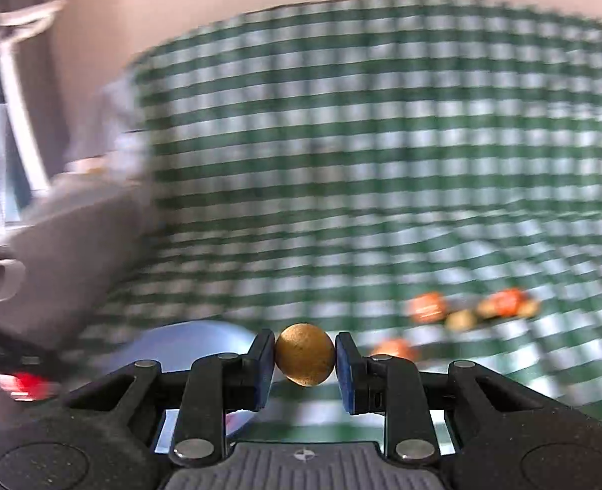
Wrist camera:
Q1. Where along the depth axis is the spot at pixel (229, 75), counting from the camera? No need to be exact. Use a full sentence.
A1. Measured from the camera, the spot at pixel (229, 75) is 69cm away.

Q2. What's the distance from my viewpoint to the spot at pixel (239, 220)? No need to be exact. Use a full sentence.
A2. The distance from the camera to the spot at pixel (239, 220) is 75cm.

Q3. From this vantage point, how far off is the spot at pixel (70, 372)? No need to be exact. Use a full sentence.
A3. The range from the camera to the spot at pixel (70, 372) is 42cm.

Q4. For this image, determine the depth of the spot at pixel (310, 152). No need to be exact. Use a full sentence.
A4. The distance between the lens and the spot at pixel (310, 152) is 71cm.

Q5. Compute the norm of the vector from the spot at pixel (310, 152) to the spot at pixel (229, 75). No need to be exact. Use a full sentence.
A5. The real-world distance between the spot at pixel (310, 152) and the spot at pixel (229, 75) is approximately 23cm.

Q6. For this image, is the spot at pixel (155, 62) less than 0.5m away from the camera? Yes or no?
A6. No

